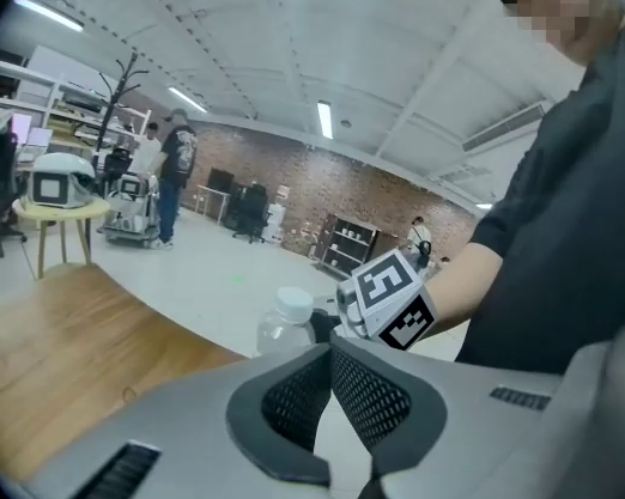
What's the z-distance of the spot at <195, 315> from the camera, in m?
1.268 metres

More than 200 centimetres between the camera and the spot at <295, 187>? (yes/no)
yes

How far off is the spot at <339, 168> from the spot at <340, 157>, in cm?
26.9 centimetres

